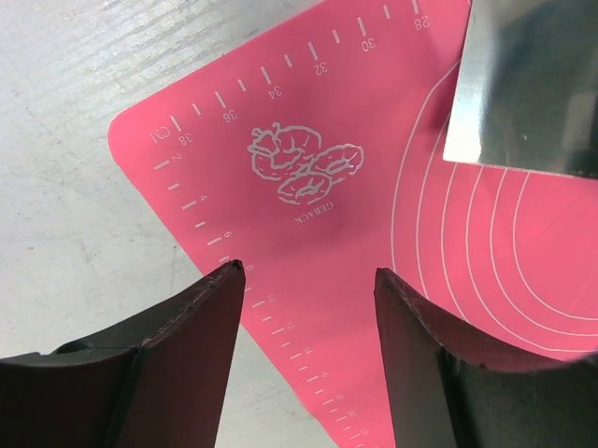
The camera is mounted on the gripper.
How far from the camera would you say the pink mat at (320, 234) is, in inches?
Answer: Estimated at 7.0 in.
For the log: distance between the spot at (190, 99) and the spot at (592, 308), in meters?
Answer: Around 0.227 m.
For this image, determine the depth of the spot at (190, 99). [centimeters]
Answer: I'd estimate 15.0 cm.
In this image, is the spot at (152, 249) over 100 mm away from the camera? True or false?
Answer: true
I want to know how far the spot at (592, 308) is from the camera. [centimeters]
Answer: Around 20.9 cm.
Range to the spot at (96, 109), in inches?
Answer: Close to 5.9 in.
